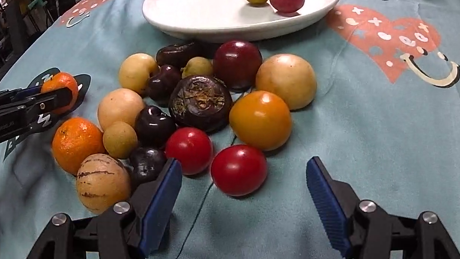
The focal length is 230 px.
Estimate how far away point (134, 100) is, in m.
0.169
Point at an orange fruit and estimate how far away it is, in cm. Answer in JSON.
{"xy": [78, 139], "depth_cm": 13.6}
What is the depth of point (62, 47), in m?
0.298
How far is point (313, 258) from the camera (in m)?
0.103
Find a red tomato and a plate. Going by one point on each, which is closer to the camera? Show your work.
Red tomato: at (238, 169), depth ~ 12.2 cm
Plate: at (203, 3), depth ~ 29.9 cm
Comparison: 12.2 < 29.9
Closer to the camera: red tomato
